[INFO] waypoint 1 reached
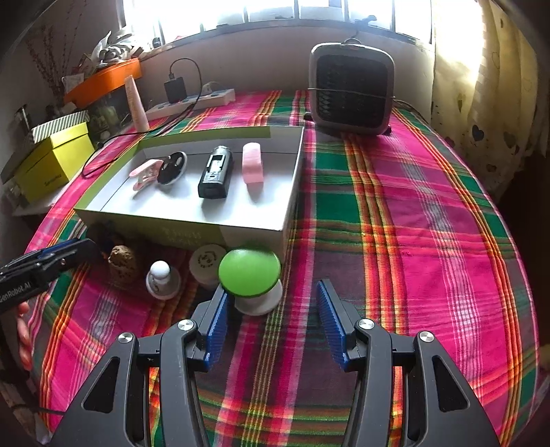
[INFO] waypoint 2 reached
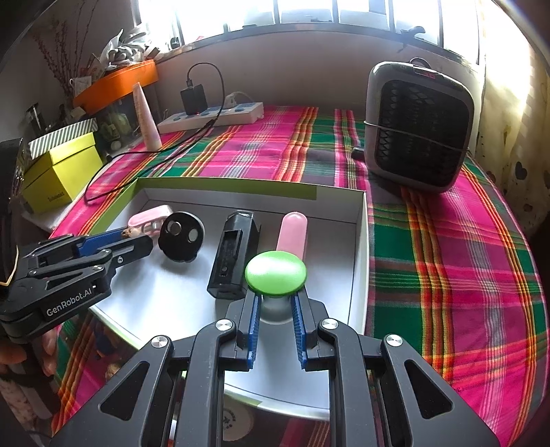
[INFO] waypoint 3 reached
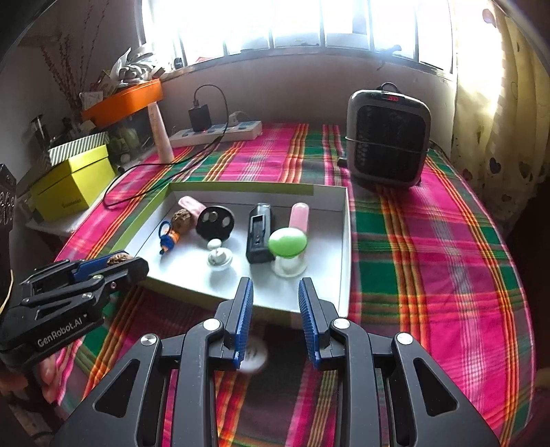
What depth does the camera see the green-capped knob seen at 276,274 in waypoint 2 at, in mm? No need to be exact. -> 110 mm
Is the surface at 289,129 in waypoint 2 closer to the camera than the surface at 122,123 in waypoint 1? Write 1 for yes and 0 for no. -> 1
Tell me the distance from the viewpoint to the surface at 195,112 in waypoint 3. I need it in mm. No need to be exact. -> 441 mm
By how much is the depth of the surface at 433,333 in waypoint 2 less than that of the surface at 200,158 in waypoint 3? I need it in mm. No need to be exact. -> 305 mm
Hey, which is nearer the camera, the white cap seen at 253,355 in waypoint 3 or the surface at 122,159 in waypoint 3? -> the white cap seen at 253,355 in waypoint 3
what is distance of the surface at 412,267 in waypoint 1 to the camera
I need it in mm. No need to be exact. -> 130 mm
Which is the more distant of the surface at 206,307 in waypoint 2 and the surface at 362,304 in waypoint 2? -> the surface at 206,307 in waypoint 2
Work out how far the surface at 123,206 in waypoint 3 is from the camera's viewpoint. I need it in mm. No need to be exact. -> 319 mm
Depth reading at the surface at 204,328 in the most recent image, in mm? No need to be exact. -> 75 mm
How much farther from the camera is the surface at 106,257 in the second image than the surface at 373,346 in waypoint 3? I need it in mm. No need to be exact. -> 41 mm
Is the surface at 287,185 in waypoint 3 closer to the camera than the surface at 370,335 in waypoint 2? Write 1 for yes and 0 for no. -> 0
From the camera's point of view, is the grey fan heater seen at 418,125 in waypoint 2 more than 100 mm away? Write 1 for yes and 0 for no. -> 1
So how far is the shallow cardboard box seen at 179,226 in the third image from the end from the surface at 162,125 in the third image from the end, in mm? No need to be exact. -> 399 mm
